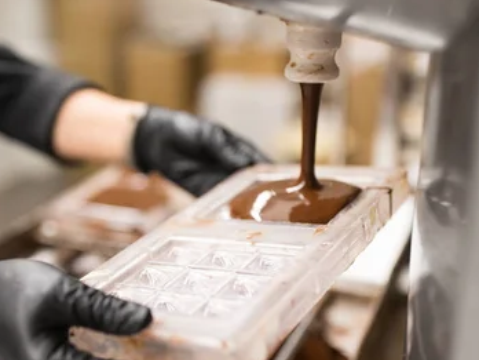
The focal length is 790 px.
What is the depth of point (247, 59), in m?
3.123
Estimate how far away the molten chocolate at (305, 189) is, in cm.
77.5
